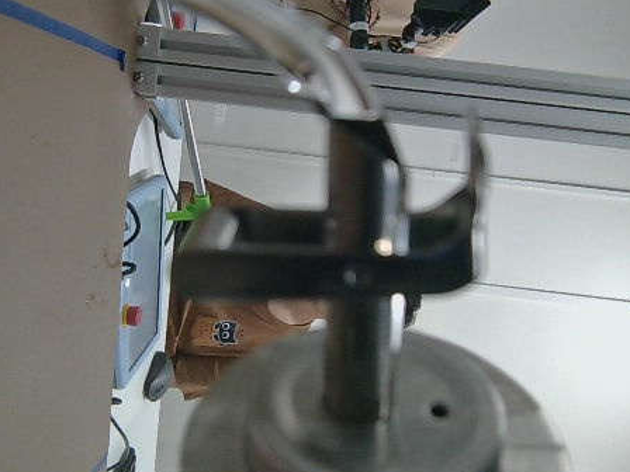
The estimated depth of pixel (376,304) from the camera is 6.0 inches.
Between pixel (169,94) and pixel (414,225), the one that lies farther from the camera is pixel (169,94).
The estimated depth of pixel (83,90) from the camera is 19.3 inches.
